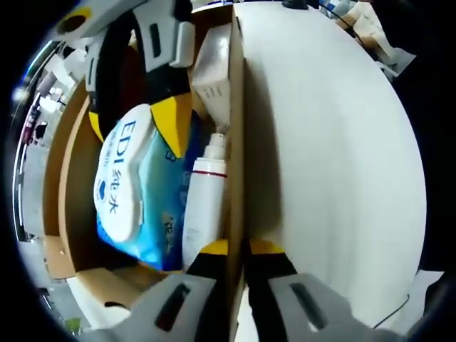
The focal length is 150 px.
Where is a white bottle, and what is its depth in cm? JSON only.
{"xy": [203, 209], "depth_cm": 10.7}
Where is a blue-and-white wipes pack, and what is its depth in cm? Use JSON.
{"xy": [141, 181], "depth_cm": 9.0}
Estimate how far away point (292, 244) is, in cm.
12.3
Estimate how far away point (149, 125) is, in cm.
9.5
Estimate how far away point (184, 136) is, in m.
0.10
